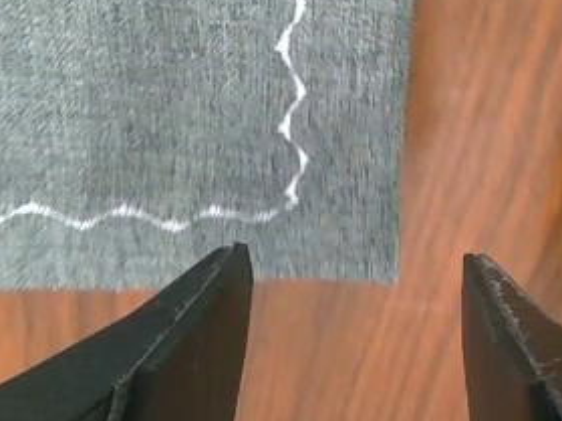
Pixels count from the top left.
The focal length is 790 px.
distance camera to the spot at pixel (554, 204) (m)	0.199
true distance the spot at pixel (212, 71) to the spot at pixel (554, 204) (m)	0.094
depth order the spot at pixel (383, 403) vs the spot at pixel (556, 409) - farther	spot at pixel (383, 403)
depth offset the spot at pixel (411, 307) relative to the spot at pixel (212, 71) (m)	0.030
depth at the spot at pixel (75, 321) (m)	0.217
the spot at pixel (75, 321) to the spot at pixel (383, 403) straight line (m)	0.088
